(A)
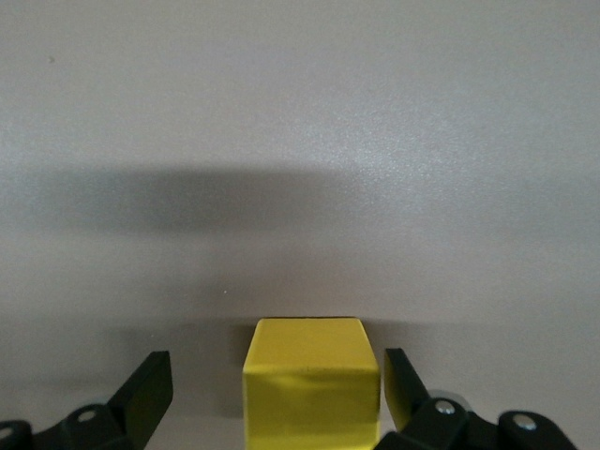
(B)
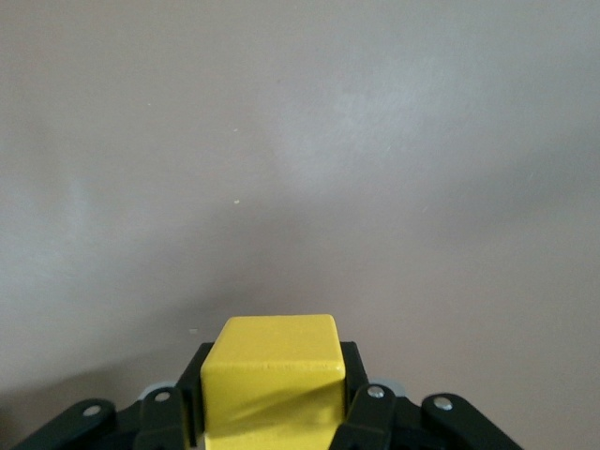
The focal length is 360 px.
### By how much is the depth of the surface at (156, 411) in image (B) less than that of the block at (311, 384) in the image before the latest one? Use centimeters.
2.8 centimetres.

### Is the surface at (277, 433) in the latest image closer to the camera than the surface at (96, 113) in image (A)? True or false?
True.

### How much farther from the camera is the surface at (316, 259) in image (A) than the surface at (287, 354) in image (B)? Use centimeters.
4.7 centimetres.

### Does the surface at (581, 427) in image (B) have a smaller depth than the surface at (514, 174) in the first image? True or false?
False.

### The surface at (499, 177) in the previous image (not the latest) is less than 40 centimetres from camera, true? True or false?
True.

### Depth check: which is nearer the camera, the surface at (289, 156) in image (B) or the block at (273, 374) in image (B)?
The block at (273, 374) in image (B).

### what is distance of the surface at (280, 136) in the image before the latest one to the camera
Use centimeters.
About 16.8 centimetres.

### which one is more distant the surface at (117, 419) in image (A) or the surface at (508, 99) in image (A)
The surface at (508, 99) in image (A).

